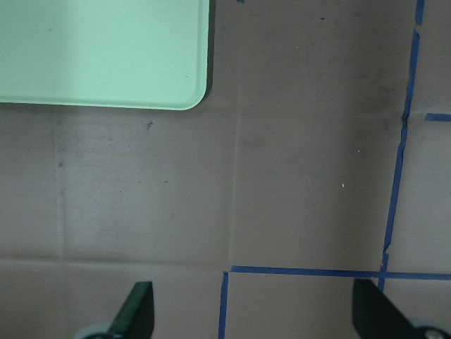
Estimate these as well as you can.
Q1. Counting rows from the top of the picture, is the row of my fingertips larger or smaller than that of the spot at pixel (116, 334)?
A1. smaller

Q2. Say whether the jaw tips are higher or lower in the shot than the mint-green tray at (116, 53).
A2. lower

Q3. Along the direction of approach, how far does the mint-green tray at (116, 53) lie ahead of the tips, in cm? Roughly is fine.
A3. 29 cm

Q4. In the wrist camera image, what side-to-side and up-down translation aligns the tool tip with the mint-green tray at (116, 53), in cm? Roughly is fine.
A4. 16 cm to the left / 18 cm up

